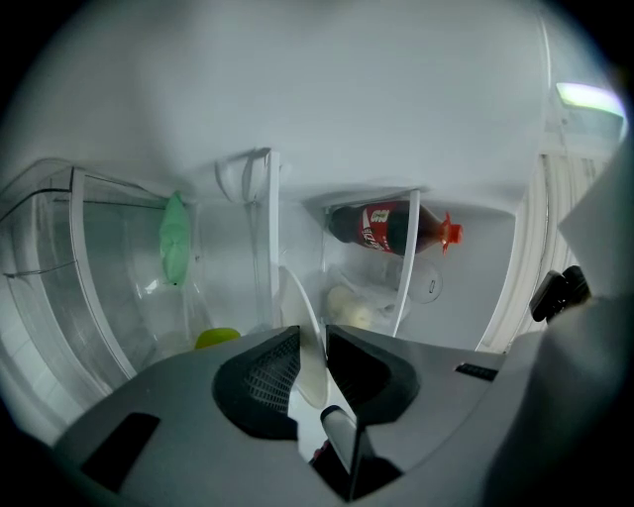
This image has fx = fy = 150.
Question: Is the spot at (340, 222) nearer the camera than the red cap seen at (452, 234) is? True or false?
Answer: false

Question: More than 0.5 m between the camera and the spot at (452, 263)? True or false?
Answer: false

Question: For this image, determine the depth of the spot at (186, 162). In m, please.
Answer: Around 0.107 m.

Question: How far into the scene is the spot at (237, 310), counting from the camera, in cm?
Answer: It's roughly 36.5 cm from the lens.

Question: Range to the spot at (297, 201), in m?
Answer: 0.383 m or so.

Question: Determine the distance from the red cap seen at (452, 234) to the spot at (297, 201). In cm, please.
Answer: 34.2 cm

